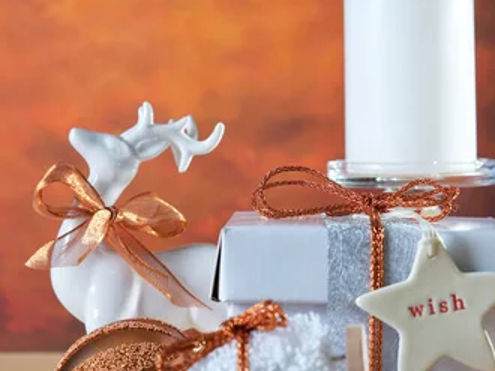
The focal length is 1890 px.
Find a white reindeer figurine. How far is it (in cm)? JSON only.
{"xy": [105, 266], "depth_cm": 103.7}
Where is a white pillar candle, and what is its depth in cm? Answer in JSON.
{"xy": [410, 65], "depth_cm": 92.3}
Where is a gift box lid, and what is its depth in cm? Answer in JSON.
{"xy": [306, 257], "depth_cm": 89.1}
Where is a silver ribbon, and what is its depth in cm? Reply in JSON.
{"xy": [348, 313], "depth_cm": 89.6}
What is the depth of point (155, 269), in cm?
104.3
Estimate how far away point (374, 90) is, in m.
0.930
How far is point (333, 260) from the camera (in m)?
0.893
